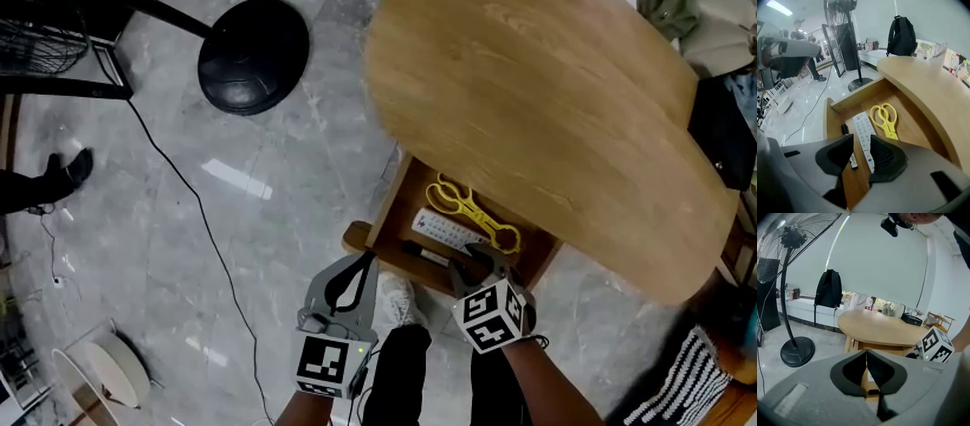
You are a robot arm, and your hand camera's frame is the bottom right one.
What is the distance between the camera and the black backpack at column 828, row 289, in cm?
71.3cm
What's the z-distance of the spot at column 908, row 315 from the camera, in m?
0.695m
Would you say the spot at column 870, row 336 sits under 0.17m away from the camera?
No
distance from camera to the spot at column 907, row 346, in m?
0.281m
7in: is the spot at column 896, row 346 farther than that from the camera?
Yes
